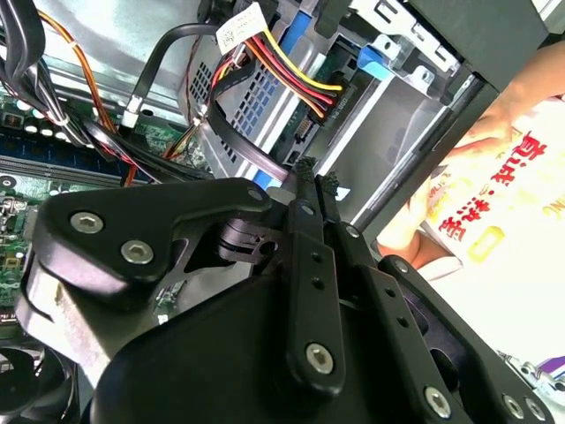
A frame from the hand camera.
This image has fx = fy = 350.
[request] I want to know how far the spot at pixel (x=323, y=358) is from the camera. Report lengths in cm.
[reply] 6.3cm
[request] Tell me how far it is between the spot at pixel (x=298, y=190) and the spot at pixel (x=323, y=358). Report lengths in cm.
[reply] 8.2cm
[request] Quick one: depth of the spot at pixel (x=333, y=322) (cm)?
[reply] 7.2cm
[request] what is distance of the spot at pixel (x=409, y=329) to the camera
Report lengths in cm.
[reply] 8.1cm
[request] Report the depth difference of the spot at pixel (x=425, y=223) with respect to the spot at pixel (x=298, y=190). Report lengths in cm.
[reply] 58.8cm
